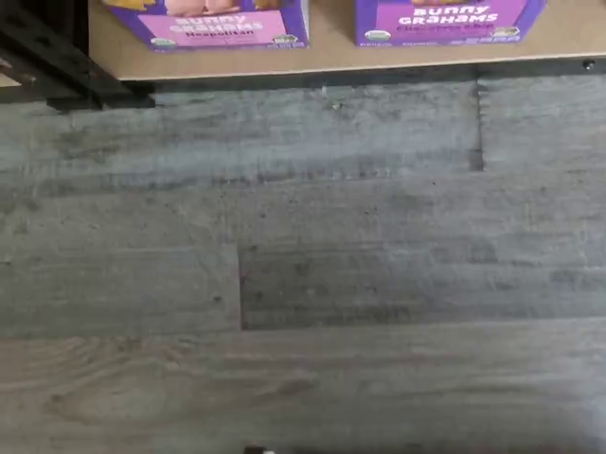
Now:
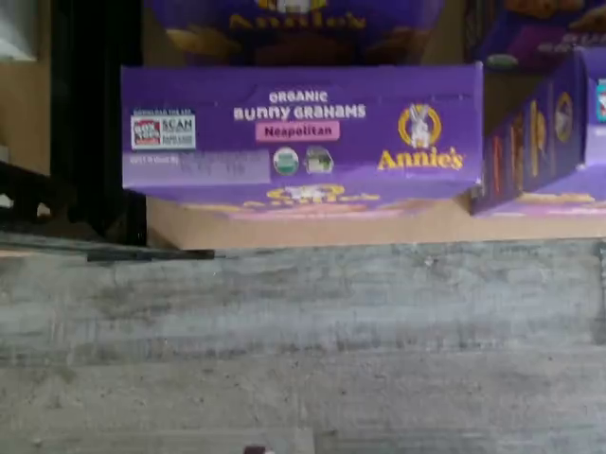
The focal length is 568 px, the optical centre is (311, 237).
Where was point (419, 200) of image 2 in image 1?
out of view
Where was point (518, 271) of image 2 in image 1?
[409, 112]
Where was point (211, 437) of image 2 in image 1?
[153, 254]
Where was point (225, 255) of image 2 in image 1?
[164, 103]
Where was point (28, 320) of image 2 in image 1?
[0, 161]
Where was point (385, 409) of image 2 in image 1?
[298, 228]
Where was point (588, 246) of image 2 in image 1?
[468, 89]
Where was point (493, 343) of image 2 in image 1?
[388, 172]
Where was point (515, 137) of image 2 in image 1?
out of view
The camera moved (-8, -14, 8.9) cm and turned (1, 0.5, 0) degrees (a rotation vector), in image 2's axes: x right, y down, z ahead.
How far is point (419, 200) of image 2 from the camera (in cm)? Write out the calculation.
In image 1: out of view, so can't triangulate
Estimated depth ≈ 28.5 cm
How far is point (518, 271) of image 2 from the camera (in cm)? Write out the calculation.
In image 1: (409, 112)
Lens distortion: small
Corrected for the turn = (409, 112) rotated by (-1, -0.5, 0) degrees = (404, 123)
Disparity in y = 123 − 271 = -148 px
Pixels from centre = 123 − 237 = -114 px
Depth = (focal length × move down − pixels from centre × move ahead) / disparity = (568 × (-14) − (-114) × 8.9) / (-148) = (-7952 − (-1014.6)) / (-148) = -6937.4 / (-148) = 46.9 cm
